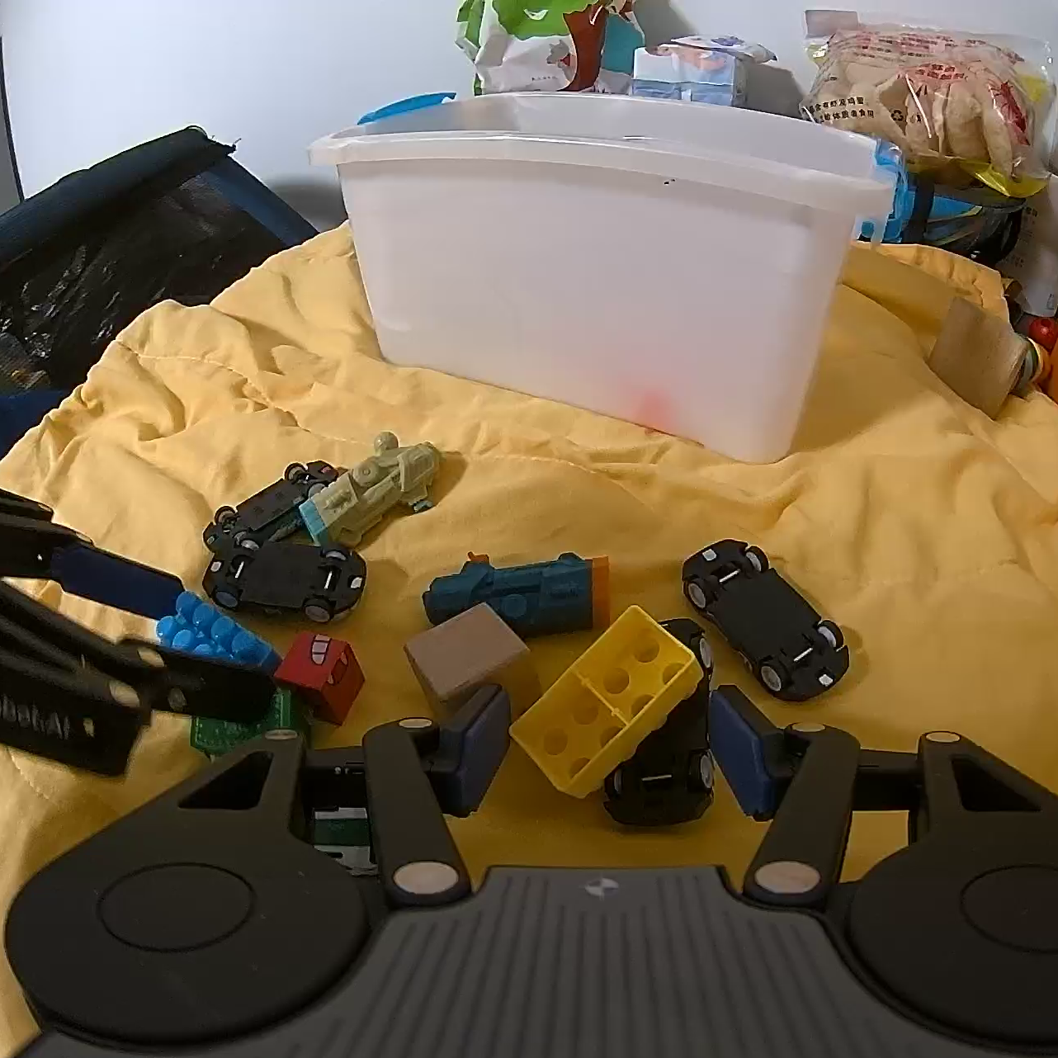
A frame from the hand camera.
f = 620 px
Is the hollow yellow plastic building brick at pixel (x=611, y=710) less likely than the translucent white plastic tub at pixel (x=602, y=273) to fit entirely within the robot hand?
no
If the hollow yellow plastic building brick at pixel (x=611, y=710) rested centered on top of the translucent white plastic tub at pixel (x=602, y=273), would it hide the translucent white plastic tub at pixel (x=602, y=273) from a camera looking straight down?
no
